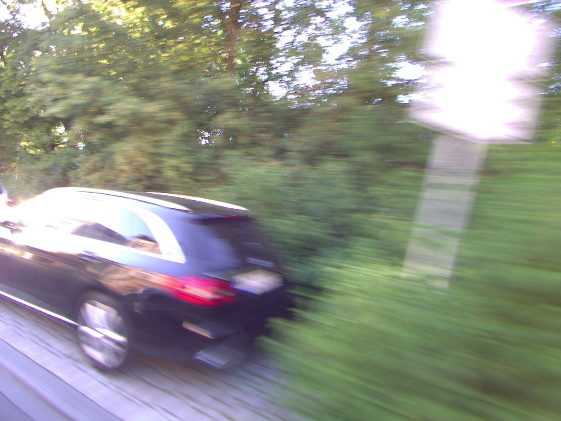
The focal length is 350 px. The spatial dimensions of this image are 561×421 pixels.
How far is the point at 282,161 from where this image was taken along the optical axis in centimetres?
700

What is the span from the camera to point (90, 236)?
304 cm

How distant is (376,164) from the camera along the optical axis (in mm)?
4230

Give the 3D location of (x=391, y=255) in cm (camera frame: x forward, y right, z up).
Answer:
(320, 100, -40)

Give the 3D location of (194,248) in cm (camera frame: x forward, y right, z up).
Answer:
(256, -64, -27)

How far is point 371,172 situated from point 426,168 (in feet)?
2.90

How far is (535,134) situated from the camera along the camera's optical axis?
280 cm

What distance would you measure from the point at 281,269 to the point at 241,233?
83cm

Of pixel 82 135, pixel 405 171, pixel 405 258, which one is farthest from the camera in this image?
pixel 82 135

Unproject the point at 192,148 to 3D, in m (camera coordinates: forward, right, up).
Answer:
(6.33, -1.63, 1.10)

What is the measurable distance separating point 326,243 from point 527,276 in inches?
89.3

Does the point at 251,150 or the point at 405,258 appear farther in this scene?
the point at 251,150

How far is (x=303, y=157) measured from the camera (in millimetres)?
5576

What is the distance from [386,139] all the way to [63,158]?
8.99m

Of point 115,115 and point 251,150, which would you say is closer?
point 115,115

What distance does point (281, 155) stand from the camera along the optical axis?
790cm

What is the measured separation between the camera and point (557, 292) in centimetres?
152

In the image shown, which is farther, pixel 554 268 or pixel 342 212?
pixel 342 212

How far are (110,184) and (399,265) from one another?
22.2 ft

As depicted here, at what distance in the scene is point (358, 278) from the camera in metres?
3.19

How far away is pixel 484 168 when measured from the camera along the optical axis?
4.09m

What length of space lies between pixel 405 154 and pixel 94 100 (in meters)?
4.79

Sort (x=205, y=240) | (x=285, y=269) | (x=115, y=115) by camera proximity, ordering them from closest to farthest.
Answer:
(x=205, y=240), (x=285, y=269), (x=115, y=115)
